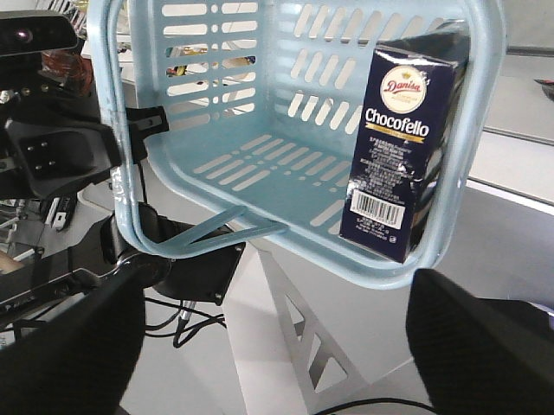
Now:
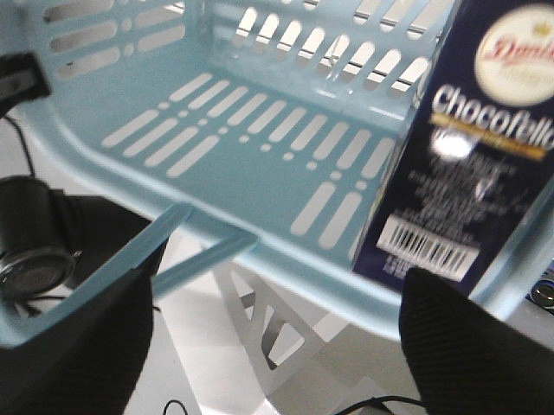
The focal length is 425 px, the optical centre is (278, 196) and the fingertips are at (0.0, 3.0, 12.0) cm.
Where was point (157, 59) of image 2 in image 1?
[235, 123]
